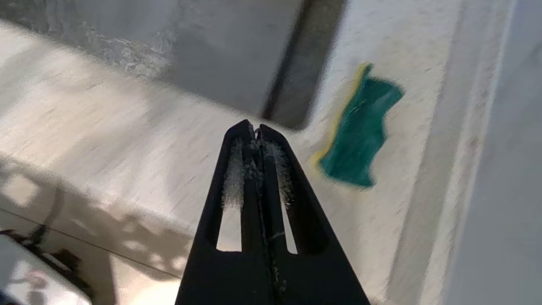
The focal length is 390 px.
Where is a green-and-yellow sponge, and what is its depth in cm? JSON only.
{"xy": [360, 135], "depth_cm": 31.4}
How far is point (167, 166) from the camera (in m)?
0.308
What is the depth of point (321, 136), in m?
0.318
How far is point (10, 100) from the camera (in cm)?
30.8
